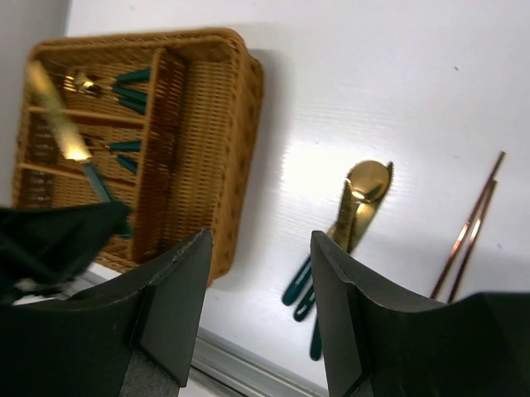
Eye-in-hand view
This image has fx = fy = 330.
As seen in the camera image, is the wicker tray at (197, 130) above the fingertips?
yes
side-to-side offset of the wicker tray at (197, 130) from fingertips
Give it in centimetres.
left 9.3 centimetres
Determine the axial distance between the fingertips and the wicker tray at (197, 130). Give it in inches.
10.0 inches
